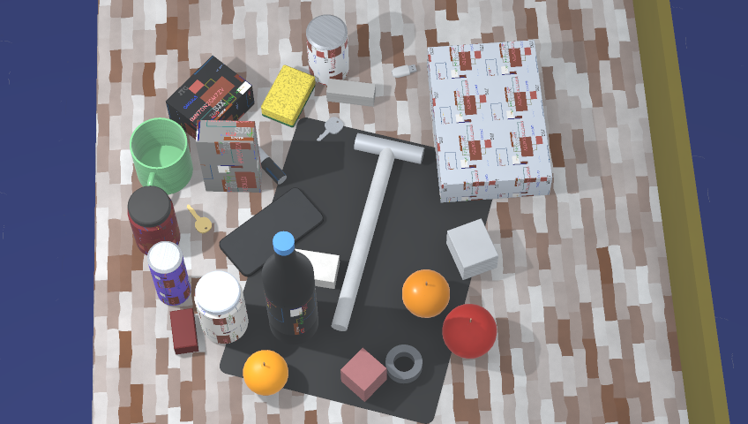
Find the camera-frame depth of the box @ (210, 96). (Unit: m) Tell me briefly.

2.92 meters from the camera.

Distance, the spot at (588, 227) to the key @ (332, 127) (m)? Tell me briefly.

approx 0.44 meters

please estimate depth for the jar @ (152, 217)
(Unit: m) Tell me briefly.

Looks like 2.76 meters.

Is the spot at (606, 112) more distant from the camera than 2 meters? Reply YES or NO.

YES

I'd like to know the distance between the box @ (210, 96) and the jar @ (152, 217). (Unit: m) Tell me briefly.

About 0.26 meters, straight-line.

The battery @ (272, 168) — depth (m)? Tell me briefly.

Roughly 2.91 meters.

